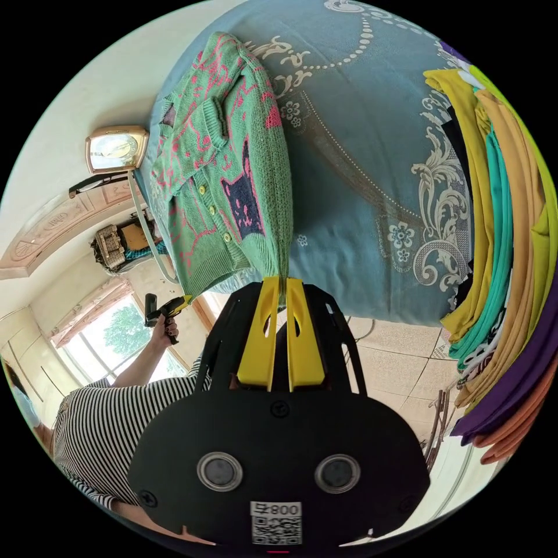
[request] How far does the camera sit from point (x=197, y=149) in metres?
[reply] 0.363 m from the camera.
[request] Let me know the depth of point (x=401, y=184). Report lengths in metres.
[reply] Maybe 0.186 m.
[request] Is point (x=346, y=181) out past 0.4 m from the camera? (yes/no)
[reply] no
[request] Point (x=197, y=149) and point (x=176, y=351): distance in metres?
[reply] Around 4.503 m, point to point.
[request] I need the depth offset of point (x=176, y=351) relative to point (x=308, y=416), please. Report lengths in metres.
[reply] 3.430 m farther.
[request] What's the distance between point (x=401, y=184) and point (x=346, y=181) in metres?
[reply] Roughly 0.095 m.
